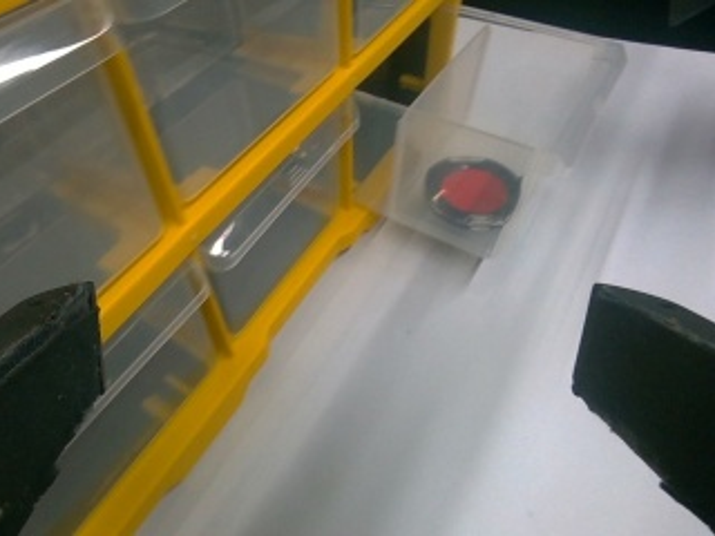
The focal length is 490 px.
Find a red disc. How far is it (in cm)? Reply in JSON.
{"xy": [474, 193], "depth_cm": 24.8}
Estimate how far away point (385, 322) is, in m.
0.285
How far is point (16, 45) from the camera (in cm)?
10.5
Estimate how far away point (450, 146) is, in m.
0.236
